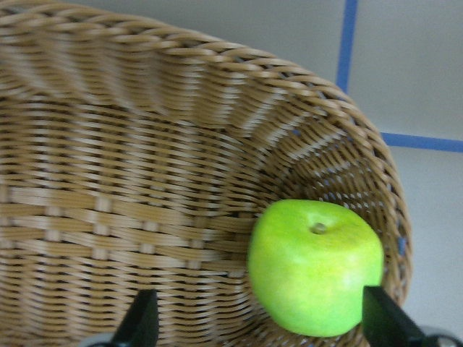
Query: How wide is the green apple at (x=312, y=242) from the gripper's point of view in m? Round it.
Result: 0.08 meters
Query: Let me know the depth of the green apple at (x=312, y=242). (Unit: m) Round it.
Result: 0.19 meters
